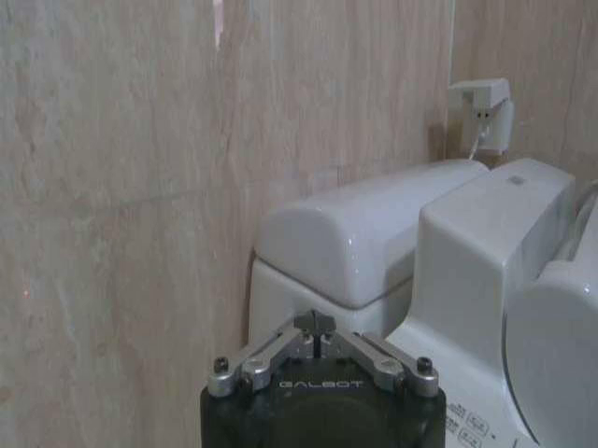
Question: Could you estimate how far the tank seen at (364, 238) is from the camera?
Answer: The depth is 10.8 in.

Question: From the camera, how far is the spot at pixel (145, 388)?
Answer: Maybe 12.0 in.

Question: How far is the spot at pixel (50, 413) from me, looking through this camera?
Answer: It's 9.9 in away.

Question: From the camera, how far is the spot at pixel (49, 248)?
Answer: Maybe 9.4 in.

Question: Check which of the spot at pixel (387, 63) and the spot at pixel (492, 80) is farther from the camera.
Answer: Probably the spot at pixel (492, 80).

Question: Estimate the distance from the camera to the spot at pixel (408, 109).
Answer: Estimated at 25.5 in.

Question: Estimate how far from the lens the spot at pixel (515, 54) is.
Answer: Its depth is about 27.0 in.

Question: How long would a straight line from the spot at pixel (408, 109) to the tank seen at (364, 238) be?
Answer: Somewhere around 17.9 in.

